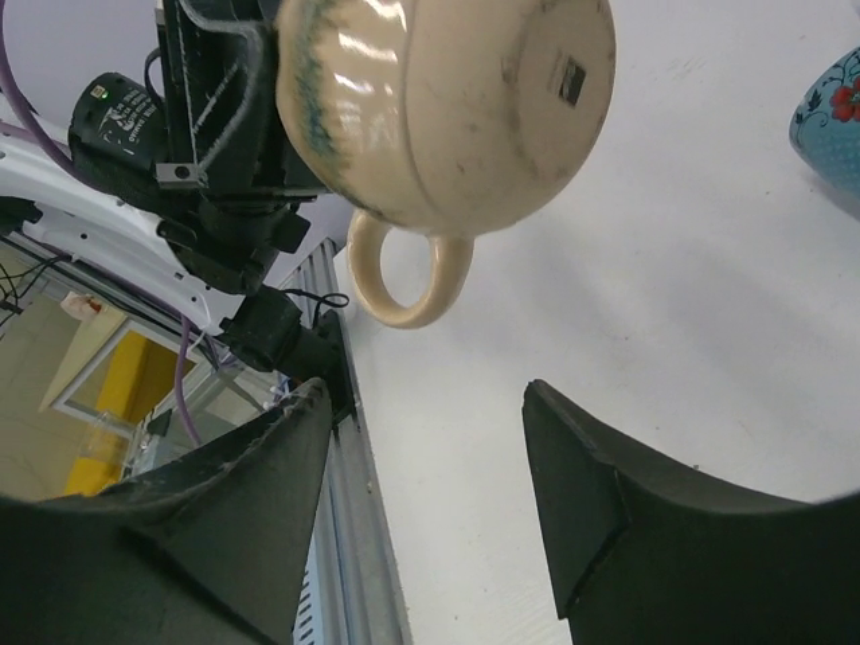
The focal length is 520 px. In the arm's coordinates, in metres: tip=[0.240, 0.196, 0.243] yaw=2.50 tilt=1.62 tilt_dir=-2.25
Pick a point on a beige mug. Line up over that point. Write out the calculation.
Beige mug: at (449, 114)
Spot straight below the gripper: (704, 584)
Error right in the picture ≈ 0.043 m, ignoring height (the point only appears left of the landing spot because of the viewpoint)
Error up in the picture ≈ 0.041 m
Picture right, in the arm's axes = (cos(yaw), sin(yaw)) = (cos(2.50), sin(2.50)) = (-0.801, 0.598)
Picture up, in the arm's axes = (-sin(yaw), cos(yaw)) = (-0.598, -0.801)
Move = error right × picture right + error up × picture up = 0.043 × (-0.801, 0.598) + 0.041 × (-0.598, -0.801) = (-0.059, -0.007) m
Target = tip + move = (0.240, 0.196) + (-0.059, -0.007) = (0.181, 0.189) m
Length of the move = √((-0.059)² + (-0.007)²) = 0.059 m
Lined up already (within 0.02 m)? 0.059 ≥ 0.02, so no
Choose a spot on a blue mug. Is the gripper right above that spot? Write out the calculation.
Blue mug: at (825, 121)
Spot straight below the gripper: (704, 584)
Error right in the picture ≈ 0.164 m
Error up in the picture ≈ 0.198 m
Picture right, in the arm's axes = (cos(yaw), sin(yaw)) = (cos(2.50), sin(2.50)) = (-0.801, 0.598)
Picture up, in the arm's axes = (-sin(yaw), cos(yaw)) = (-0.598, -0.801)
Move = error right × picture right + error up × picture up = 0.164 × (-0.801, 0.598) + 0.198 × (-0.598, -0.801) = (-0.250, -0.061) m
Target = tip + move = (0.240, 0.196) + (-0.250, -0.061) = (-0.010, 0.135) m
Length of the move = √((-0.250)² + (-0.061)²) = 0.257 m
Lined up (within 0.02 m)? 0.257 ≥ 0.02, so no
